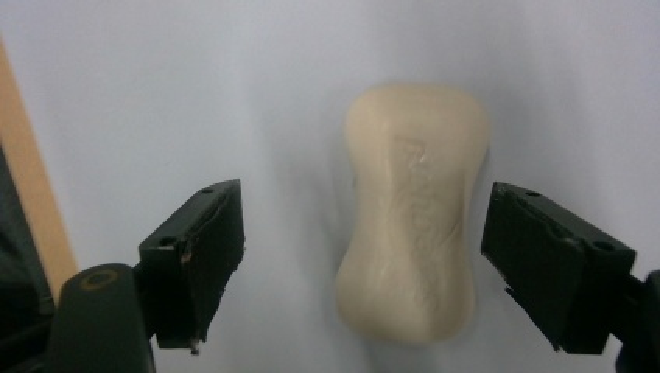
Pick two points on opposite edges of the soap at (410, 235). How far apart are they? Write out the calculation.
Real size ≈ 9.1 cm
Endpoints: (404, 342), (420, 84)
Size in the image = √((420 - 404)² + (342 - 84)²) = 258 px
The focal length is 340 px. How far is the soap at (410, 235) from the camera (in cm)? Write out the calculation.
Depth = focal length × real size / size in the image = 340 × 9.1 / 258 = 12.0 cm
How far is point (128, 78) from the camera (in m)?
0.139
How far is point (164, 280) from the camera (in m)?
0.066
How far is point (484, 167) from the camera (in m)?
0.139
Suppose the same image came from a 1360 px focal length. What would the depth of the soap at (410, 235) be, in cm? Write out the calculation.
Depth = focal length × real size / size in the image = 1360 × 9.1 / 258 = 48.0 cm
